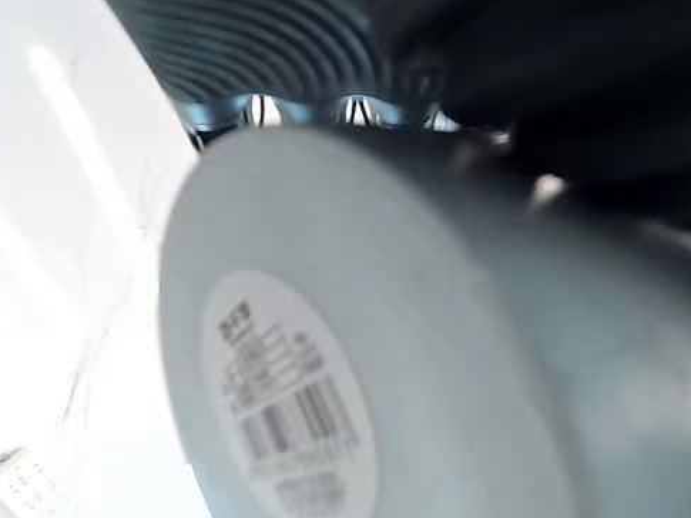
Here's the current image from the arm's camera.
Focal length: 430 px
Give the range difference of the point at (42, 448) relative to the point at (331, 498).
58.1 centimeters
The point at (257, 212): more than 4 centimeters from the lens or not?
yes
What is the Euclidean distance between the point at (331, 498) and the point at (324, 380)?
2.1 centimeters
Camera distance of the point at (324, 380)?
6.7 centimeters
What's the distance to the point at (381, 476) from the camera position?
6.1 centimeters
